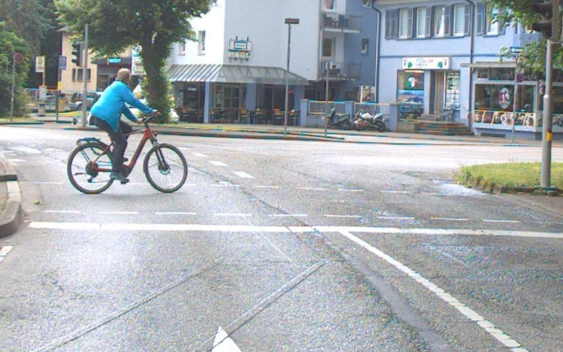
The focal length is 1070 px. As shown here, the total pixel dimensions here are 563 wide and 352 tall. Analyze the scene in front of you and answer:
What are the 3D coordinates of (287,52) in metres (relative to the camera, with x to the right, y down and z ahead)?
(0.37, -7.15, 65.21)

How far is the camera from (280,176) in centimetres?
1985

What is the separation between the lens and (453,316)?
24.6 ft

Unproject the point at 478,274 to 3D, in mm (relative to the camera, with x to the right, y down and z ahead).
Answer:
(1727, 821, 9430)

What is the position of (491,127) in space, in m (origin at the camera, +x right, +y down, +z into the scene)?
(10.64, -2.36, 53.92)

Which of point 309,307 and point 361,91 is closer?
point 309,307

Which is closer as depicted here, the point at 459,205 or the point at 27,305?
the point at 27,305

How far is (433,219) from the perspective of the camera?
13706 mm

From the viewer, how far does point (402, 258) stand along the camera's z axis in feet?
33.5

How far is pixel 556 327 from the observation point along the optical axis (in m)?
7.39

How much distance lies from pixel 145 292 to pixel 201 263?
55.7 inches

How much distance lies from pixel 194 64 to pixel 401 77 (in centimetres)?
1360

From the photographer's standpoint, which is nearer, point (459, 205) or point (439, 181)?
point (459, 205)

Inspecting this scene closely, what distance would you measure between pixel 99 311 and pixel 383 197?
9.50 metres

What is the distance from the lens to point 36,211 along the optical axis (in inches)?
521

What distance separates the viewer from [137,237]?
11307 millimetres

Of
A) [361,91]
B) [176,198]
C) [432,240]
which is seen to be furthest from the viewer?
[361,91]

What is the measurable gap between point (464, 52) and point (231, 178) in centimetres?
3873

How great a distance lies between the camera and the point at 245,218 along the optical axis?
43.0ft

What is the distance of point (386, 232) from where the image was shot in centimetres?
1211

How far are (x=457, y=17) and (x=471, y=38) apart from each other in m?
1.78

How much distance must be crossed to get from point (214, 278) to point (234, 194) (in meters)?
7.12

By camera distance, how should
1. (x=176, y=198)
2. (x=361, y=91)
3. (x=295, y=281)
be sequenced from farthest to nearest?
(x=361, y=91) > (x=176, y=198) > (x=295, y=281)
